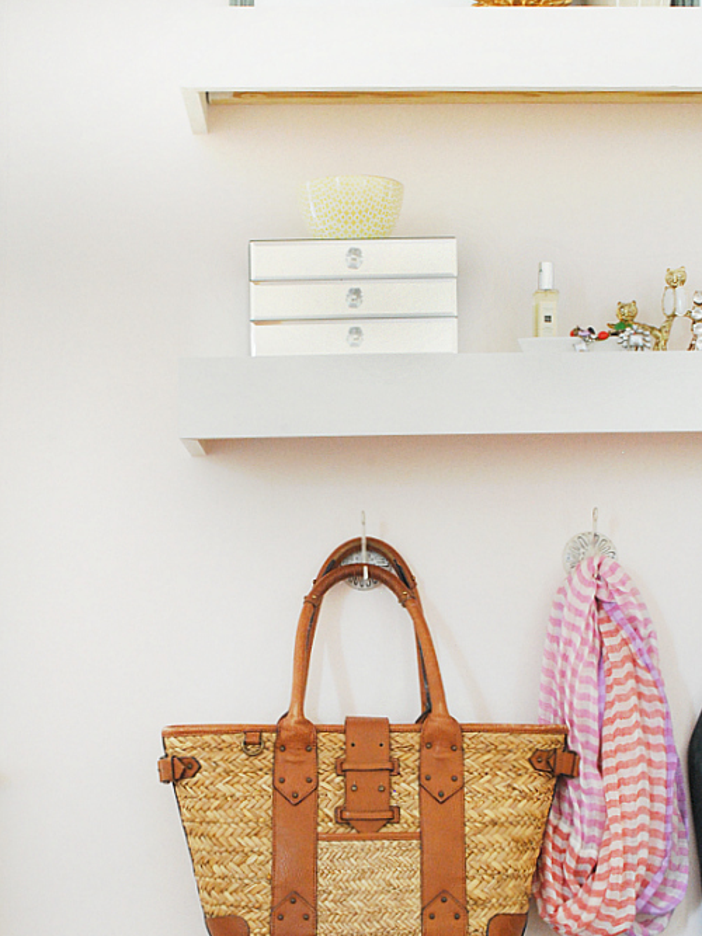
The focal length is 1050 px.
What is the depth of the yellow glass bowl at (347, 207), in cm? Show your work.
Endpoints: (304, 207), (401, 207)
Real size ≈ 12.2 cm
Apparent size = 401 − 304 = 97 px
Depth = focal length × real size / apparent size = 1050 × 12.2 / 97 = 132.1 cm
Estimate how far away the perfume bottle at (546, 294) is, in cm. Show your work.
Endpoints: (546, 261), (546, 336)
Real size ≈ 9.6 cm
Apparent size = 336 − 261 = 75 px
Depth = focal length × real size / apparent size = 1050 × 9.6 / 75 = 134.4 cm
